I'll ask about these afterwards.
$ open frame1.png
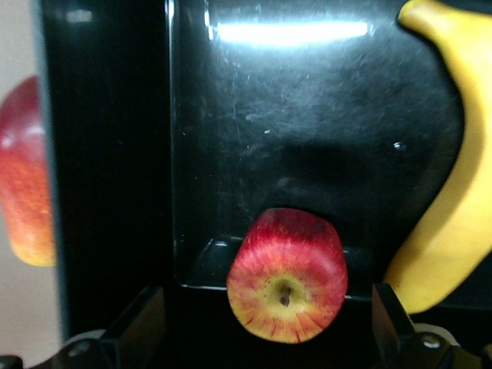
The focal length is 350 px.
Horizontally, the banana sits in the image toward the right.
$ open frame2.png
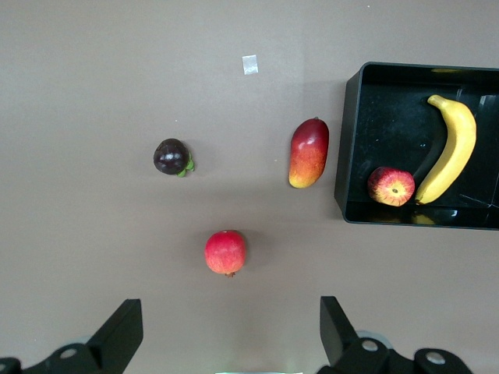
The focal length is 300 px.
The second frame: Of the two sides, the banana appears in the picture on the right.
